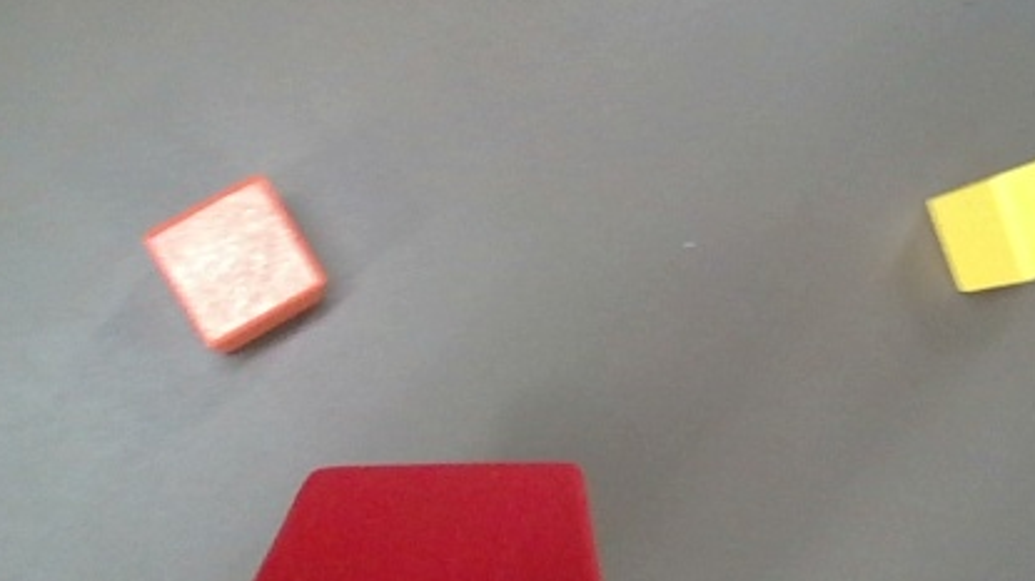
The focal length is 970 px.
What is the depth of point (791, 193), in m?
0.47
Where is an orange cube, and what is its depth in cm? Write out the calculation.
Position in the image: (240, 265)
Edges: (201, 203), (275, 327)
Size in pixels = sqrt((275 - 201)^2 + (327 - 203)^2) = 144 px
True size ≈ 5.5 cm
Depth = focal length * true size / size in pixels = 970 * 5.5 / 144 = 37.0 cm
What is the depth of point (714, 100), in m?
0.47
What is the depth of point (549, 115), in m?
0.45
